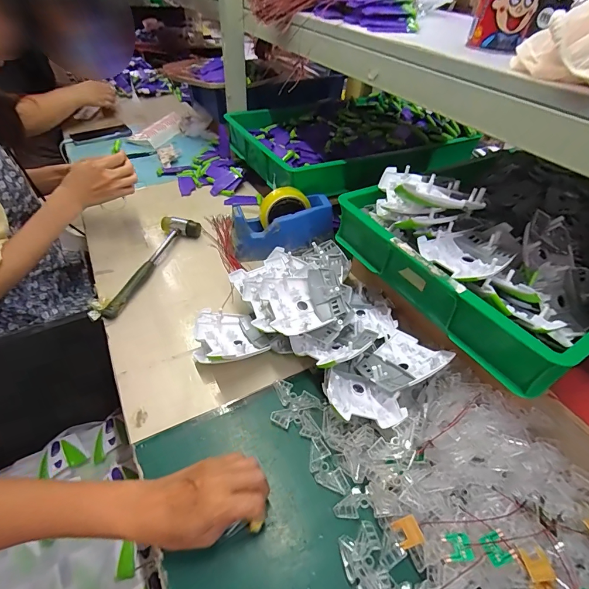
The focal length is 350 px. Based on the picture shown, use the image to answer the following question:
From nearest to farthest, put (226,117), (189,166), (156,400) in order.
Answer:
(156,400)
(226,117)
(189,166)

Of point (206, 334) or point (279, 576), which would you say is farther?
point (206, 334)

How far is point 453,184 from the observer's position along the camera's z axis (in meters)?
0.495

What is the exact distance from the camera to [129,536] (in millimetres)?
322

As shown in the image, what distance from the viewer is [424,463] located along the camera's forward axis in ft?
1.324

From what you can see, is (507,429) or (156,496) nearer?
(156,496)

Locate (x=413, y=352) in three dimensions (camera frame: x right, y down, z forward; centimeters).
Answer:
(17.0, 8.2, 49.7)

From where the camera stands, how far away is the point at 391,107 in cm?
97.4

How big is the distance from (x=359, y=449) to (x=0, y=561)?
662mm

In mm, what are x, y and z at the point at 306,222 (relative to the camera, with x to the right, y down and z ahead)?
(23, -137, 665)

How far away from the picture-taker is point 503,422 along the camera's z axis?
16.56 inches

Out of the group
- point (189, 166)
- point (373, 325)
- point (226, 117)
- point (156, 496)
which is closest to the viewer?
point (156, 496)

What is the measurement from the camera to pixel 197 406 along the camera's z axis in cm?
46.7

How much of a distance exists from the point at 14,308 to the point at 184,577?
1.840 ft

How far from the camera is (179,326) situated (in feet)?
1.859

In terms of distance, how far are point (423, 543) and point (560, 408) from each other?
215mm

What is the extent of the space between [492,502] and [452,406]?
106 mm

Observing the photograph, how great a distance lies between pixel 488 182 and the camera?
648 mm

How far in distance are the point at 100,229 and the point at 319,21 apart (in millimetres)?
589

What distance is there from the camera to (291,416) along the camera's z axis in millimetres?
456

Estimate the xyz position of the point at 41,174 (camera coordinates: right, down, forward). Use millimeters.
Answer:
(-526, -250, 725)

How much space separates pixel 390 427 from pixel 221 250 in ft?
1.524

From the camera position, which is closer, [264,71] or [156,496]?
[156,496]
